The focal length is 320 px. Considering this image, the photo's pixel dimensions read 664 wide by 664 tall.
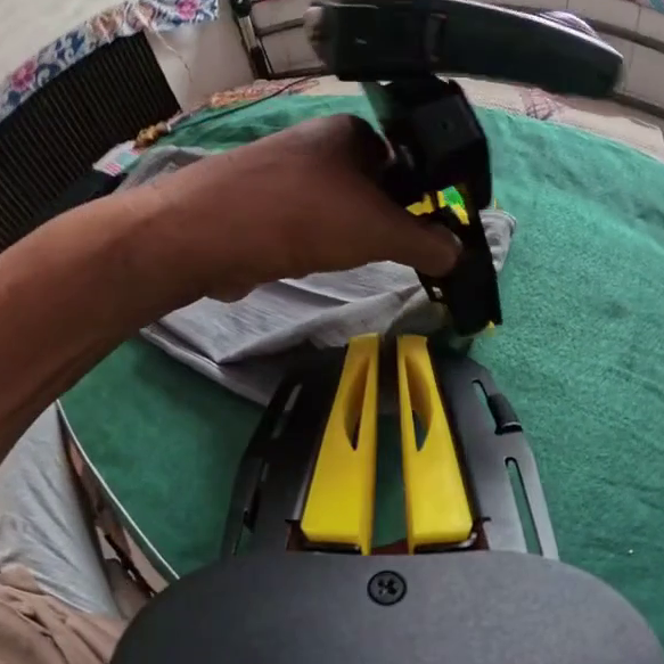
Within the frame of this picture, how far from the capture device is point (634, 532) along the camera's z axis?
17.9 centimetres

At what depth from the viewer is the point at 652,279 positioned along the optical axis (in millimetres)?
297

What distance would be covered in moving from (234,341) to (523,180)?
0.531 metres

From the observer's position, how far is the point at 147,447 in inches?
15.53

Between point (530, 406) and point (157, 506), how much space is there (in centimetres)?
45.3

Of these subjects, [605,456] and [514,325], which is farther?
[514,325]

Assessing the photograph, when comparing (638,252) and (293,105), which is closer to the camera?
(638,252)

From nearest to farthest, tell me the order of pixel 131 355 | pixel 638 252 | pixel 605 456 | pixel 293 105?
pixel 605 456
pixel 638 252
pixel 131 355
pixel 293 105

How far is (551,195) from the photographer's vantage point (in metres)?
0.425

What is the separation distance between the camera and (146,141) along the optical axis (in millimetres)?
1189

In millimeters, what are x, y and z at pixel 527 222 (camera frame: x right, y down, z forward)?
(285, -170, 406)

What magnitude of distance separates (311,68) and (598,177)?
1.799 meters

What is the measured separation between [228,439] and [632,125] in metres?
1.152

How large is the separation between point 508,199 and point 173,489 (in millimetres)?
633

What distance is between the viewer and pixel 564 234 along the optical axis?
0.376 meters

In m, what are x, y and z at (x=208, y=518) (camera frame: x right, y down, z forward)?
(-0.148, 0.205, 0.321)

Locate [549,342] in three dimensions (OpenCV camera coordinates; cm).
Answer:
(24.2, 0.9, 30.6)

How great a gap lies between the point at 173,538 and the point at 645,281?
69.6 centimetres

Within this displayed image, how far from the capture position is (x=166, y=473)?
36.5 cm

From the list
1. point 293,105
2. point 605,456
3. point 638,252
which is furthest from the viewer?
point 293,105

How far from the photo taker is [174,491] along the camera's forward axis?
1.148 feet

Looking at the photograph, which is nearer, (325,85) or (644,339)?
(644,339)

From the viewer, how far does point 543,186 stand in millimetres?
442
